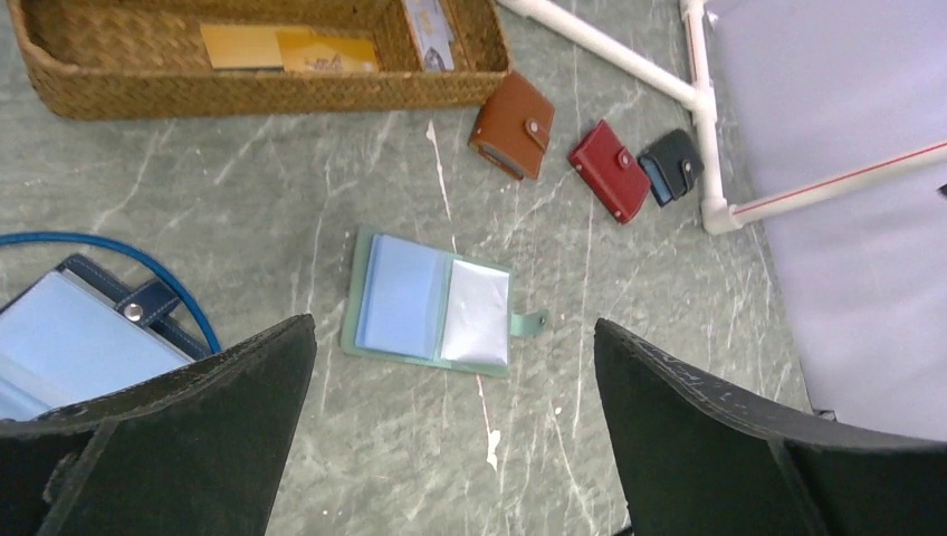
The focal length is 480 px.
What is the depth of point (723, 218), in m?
0.65
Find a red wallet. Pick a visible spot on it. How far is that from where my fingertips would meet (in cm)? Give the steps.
Where the fingertips would meet: at (452, 327), depth ≈ 14.9 cm
Red wallet: at (610, 170), depth ≈ 56.0 cm
Ahead = object depth - fingertip depth = 56.0 - 14.9 = 41.1 cm
Right of the fingertips ≈ 16.7 cm
Down from the fingertips ≈ -13.5 cm
Distance = sqrt(ahead^2 + right^2 + down^2) = sqrt(41.1^2 + 16.7^2 + (-13.5)^2) = 46.4 cm
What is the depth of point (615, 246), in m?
0.57
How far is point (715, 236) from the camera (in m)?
0.69
